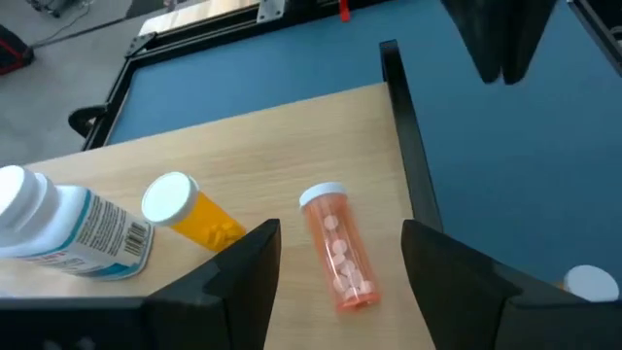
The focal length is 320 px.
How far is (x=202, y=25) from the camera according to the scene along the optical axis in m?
0.610

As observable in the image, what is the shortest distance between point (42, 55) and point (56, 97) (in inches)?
34.36

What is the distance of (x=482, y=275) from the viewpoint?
0.216 feet

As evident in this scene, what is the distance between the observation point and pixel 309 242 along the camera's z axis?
171 millimetres

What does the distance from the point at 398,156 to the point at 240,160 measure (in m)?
0.105

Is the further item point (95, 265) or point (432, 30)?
point (432, 30)

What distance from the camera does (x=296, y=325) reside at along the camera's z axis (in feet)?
0.495

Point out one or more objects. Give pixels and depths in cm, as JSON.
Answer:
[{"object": "pink bottle", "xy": [339, 255], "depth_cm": 16.0}, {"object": "white labelled bottle", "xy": [67, 224], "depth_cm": 15.2}, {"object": "orange bottle", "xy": [190, 210], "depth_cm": 13.8}]

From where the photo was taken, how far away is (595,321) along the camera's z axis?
4.1 cm

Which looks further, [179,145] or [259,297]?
[179,145]

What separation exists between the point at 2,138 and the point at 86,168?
3.058 metres

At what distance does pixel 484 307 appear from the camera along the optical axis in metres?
0.063

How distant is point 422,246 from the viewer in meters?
0.089

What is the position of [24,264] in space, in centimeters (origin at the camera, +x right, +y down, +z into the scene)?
(-20.5, 6.2, 22.1)

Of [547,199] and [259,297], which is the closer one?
[259,297]

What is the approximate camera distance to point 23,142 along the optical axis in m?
2.266

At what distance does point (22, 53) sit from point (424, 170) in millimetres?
3967

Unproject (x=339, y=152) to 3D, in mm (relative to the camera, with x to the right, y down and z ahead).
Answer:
(16, -16, 197)
